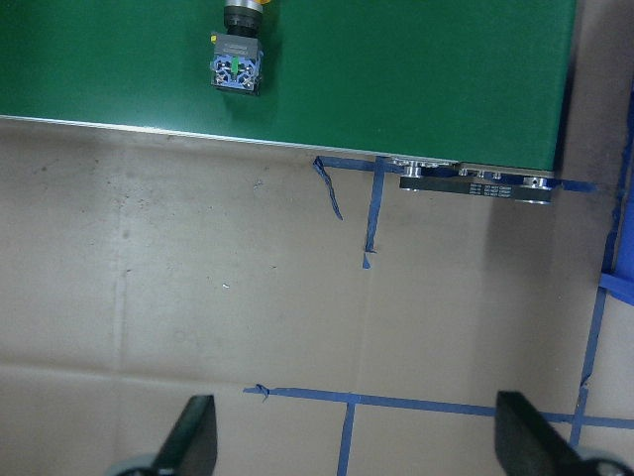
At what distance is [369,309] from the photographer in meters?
0.469

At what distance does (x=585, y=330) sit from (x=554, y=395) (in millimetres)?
75

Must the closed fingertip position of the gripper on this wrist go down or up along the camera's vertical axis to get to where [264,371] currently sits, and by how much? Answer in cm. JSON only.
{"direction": "down", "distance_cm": 8.0}

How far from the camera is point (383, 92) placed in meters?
0.379

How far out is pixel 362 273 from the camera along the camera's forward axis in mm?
465

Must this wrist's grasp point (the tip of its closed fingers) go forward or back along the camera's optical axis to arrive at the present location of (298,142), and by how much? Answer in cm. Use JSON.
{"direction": "forward", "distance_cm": 22.3}

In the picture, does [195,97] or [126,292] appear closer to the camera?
[195,97]

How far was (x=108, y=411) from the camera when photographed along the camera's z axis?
19.05 inches

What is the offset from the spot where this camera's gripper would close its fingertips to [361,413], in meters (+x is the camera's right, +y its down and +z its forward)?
(0.032, 0.125, 0.321)

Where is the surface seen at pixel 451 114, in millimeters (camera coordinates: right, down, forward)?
(109, -102, 379)

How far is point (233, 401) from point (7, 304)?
252 millimetres

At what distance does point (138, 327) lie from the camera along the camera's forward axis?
1.553 feet

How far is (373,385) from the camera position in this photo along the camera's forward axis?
47.8 cm

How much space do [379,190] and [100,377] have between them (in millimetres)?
347

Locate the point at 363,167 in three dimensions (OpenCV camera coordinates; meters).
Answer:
(0.043, -0.070, 0.453)

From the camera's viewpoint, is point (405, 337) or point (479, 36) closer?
point (479, 36)

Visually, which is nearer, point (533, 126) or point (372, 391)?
point (533, 126)

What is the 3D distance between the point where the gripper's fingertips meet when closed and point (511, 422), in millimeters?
52

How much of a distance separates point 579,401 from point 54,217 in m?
0.569

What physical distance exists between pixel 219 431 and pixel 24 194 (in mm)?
313

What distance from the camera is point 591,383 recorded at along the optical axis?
476mm

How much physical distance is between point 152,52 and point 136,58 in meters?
0.014

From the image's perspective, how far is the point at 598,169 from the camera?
451 mm

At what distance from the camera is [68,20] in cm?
37.5

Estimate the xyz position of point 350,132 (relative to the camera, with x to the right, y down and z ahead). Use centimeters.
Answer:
(2.6, -8.7, 38.1)
